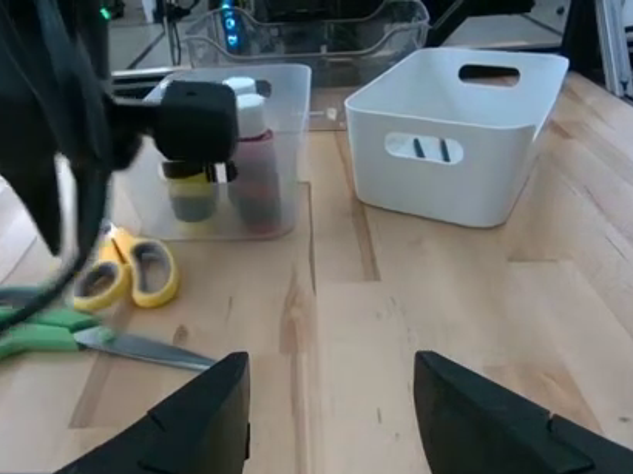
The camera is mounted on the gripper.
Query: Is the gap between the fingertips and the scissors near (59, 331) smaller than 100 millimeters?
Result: No.
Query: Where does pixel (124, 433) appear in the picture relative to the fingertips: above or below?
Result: Below.
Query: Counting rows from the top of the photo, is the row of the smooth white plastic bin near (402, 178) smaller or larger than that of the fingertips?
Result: Smaller.
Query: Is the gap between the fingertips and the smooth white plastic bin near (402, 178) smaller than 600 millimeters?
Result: Yes.
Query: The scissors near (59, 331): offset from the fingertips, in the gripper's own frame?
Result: Left: 151 millimeters, down: 77 millimeters, forward: 180 millimeters.
